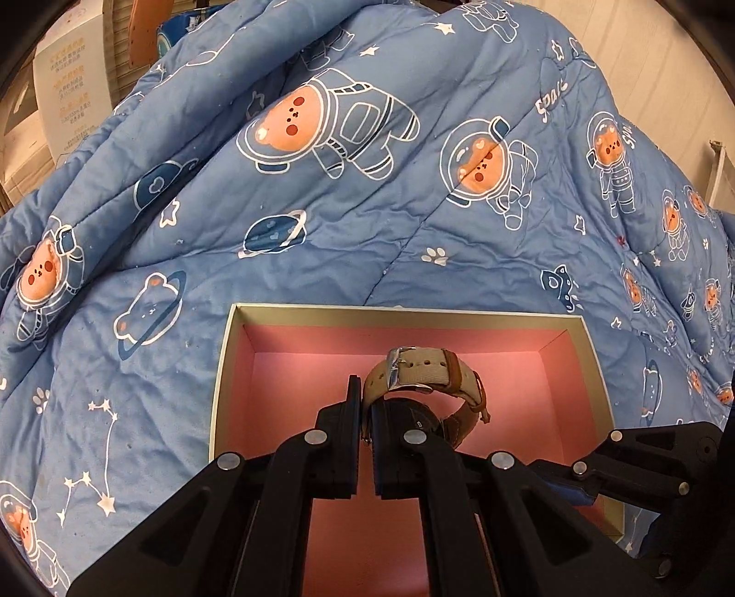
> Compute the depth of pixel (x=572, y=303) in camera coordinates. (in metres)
0.217 m, roughly.
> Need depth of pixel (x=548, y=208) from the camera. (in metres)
It's about 0.223 m away.
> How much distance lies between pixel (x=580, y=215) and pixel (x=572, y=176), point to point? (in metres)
It's about 0.046 m.
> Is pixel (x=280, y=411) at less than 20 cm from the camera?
yes
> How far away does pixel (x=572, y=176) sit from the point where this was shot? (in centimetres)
Pixel (x=572, y=176) sits about 22.1 cm away.
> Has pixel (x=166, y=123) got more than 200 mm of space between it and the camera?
no
